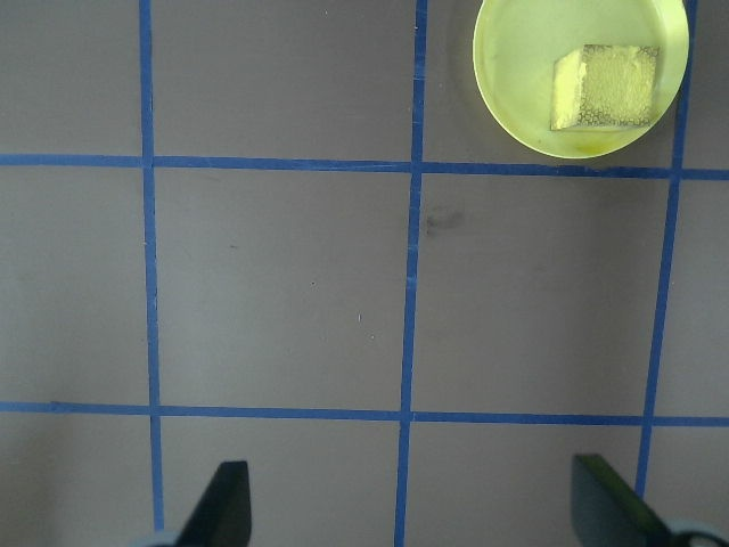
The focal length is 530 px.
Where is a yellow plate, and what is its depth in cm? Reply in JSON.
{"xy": [522, 34], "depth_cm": 46.1}
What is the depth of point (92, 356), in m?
0.507
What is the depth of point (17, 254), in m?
0.491
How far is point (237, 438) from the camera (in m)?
0.521
